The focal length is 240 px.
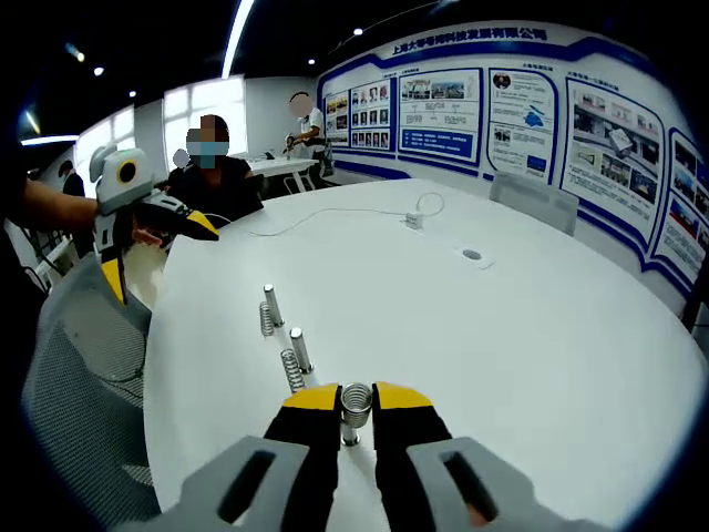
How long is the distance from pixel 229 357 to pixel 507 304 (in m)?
0.396

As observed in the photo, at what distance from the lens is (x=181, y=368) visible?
0.679 feet

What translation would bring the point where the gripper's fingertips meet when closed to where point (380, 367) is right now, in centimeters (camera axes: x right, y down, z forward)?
(1.9, 3.6, 10.7)

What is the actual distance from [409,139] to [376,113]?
0.751m

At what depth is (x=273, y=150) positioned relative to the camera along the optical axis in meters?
3.874

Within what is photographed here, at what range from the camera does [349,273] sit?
38.6 cm

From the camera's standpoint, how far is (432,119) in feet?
6.742

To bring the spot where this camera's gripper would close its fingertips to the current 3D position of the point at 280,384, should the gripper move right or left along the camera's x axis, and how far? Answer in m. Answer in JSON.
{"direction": "left", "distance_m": 0.084}

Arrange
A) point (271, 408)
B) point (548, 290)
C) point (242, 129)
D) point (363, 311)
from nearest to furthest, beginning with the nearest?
1. point (271, 408)
2. point (363, 311)
3. point (548, 290)
4. point (242, 129)

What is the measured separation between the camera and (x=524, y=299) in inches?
12.47

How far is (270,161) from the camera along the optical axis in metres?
2.544

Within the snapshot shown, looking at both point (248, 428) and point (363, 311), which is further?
point (363, 311)

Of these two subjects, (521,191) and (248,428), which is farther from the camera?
(521,191)

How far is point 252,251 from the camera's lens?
1.506 feet

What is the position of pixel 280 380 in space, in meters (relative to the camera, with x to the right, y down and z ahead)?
(-0.080, 0.110, 0.214)

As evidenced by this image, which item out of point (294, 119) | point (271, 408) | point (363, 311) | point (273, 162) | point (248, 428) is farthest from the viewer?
point (294, 119)

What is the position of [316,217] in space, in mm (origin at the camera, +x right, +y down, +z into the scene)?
(-116, -156, 622)

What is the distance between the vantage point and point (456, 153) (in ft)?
6.610

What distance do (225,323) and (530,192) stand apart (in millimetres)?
1129

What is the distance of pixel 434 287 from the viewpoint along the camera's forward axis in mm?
351

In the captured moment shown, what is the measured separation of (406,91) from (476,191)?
151.2 cm

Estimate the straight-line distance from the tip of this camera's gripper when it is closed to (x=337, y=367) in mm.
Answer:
116

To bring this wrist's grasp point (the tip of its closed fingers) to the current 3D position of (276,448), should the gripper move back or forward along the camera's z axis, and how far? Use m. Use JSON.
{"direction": "back", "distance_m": 0.075}

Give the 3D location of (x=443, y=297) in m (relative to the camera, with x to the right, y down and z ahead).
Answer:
(0.126, 0.034, 0.329)

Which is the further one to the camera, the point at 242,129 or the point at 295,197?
the point at 242,129

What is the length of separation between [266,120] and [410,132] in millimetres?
2917

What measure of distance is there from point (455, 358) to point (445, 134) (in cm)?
250.3
